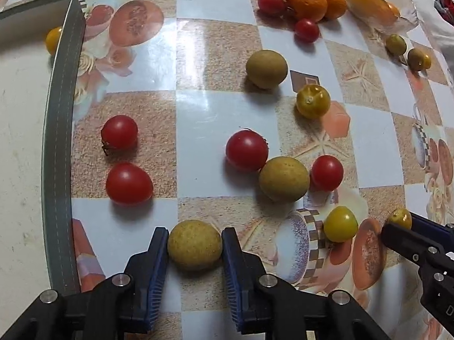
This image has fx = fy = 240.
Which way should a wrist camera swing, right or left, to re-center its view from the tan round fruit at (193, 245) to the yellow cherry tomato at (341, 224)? right
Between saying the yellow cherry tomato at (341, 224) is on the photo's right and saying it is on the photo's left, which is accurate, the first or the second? the first
